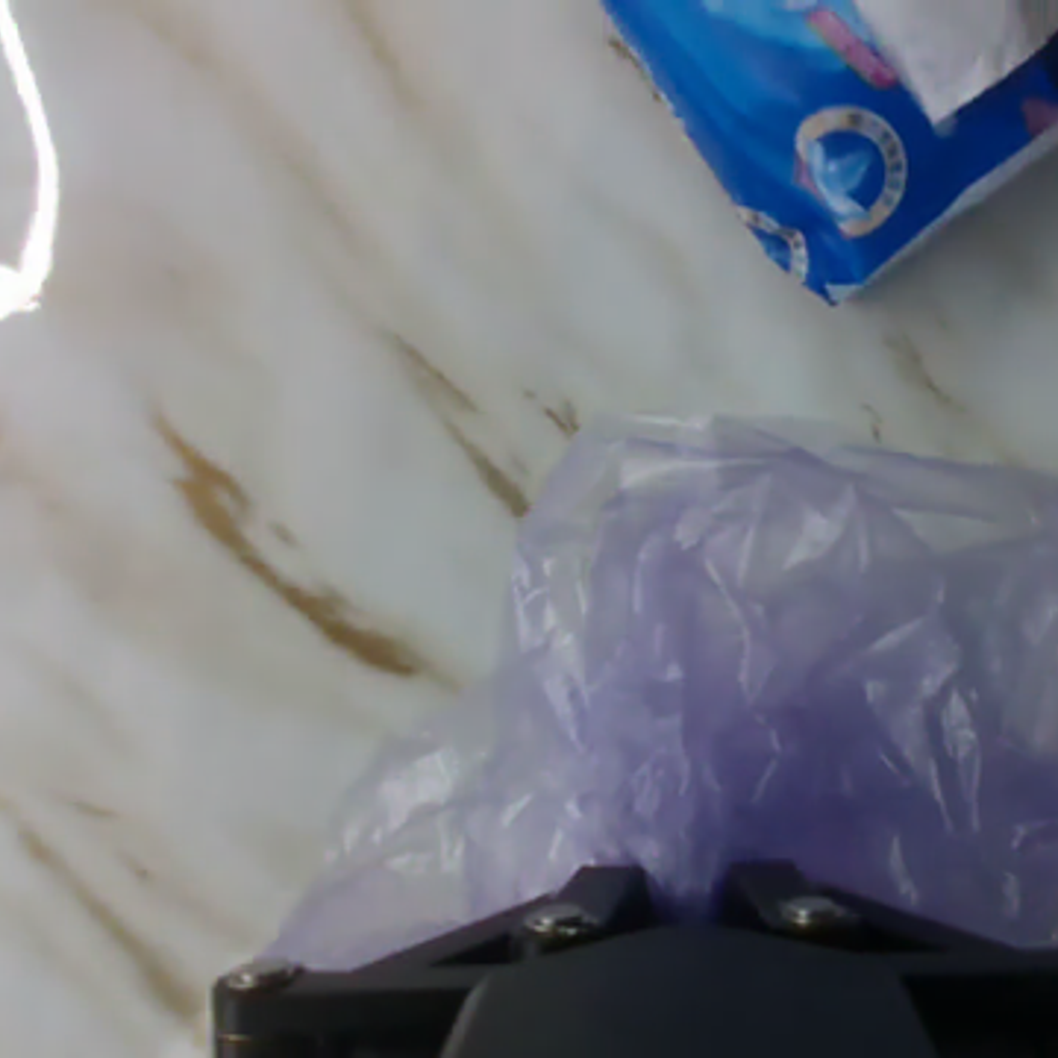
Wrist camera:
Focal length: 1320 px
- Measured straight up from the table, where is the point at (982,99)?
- 48 mm
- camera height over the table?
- 375 mm
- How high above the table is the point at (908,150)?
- 48 mm
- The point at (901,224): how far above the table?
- 43 mm
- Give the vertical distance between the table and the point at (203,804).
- 0 mm
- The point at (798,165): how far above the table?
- 43 mm
